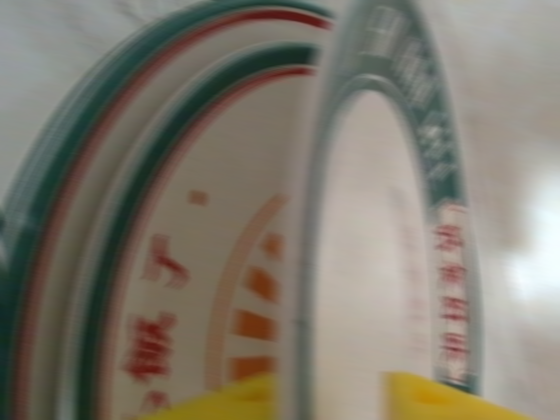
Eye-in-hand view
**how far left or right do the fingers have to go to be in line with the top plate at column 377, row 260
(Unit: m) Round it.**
right 0.01m

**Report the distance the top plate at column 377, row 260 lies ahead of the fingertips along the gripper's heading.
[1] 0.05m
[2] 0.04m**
[1]

